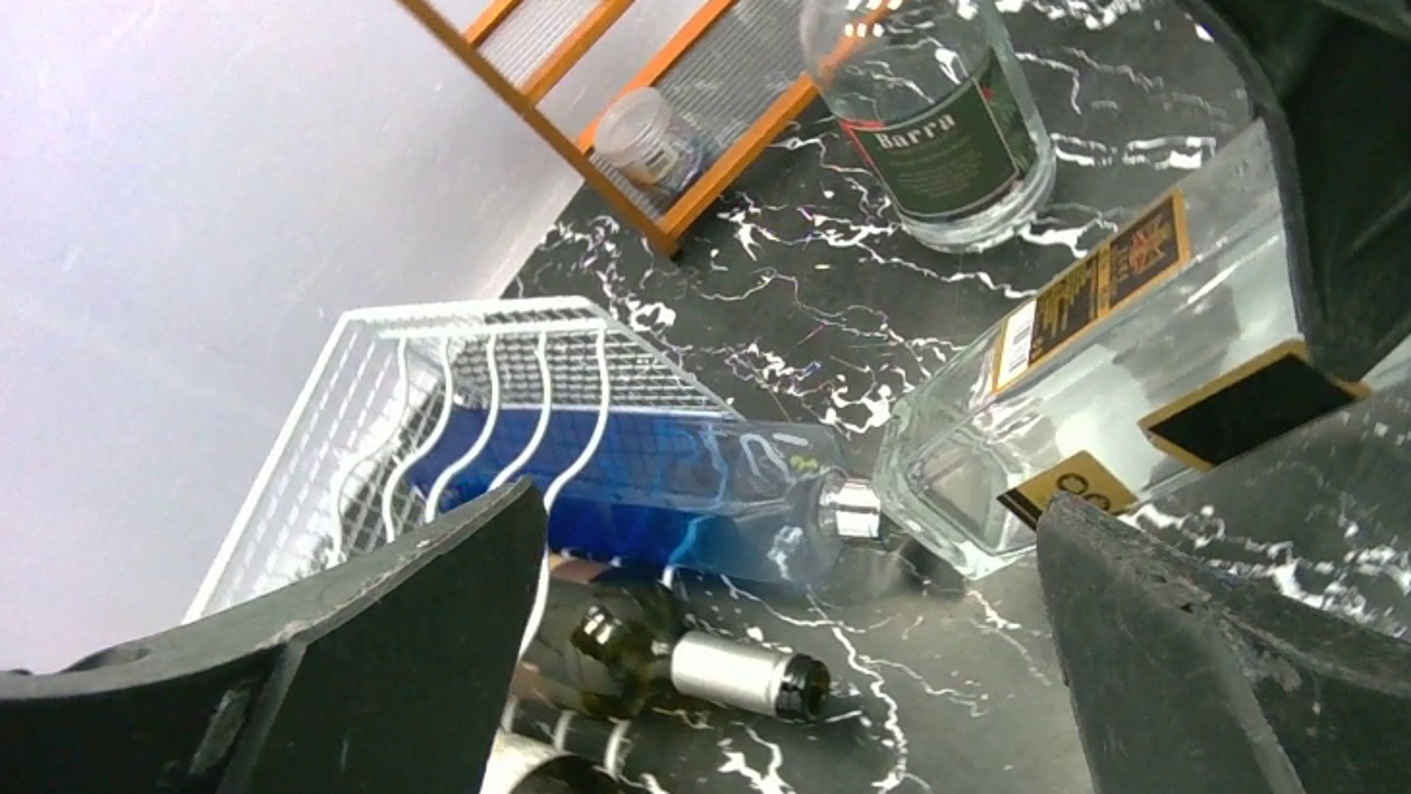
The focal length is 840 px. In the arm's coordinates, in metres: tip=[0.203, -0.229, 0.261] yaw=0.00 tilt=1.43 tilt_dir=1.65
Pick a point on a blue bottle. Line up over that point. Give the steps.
Blue bottle: at (719, 495)
Going straight down, the gripper lands at: (1082, 719)
Gap right in the picture ≈ -0.132 m
Gap up in the picture ≈ 0.098 m
Picture right, in the arm's axes = (cos(yaw), sin(yaw)) = (cos(0.00), sin(0.00)) = (1.000, 0.000)
Picture up, in the arm's axes = (-sin(yaw), cos(yaw)) = (0.000, 1.000)
Move = gap right × picture right + gap up × picture up = -0.132 × (1.000, 0.000) + 0.098 × (0.000, 1.000) = (-0.132, 0.098) m
Target = tip + move = (0.203, -0.229) + (-0.132, 0.098) = (0.071, -0.131) m
Length of the move = √((-0.132)² + 0.098²) = 0.164 m
Lined up before the move (within 0.02 m)? 0.164 ≥ 0.02, so no
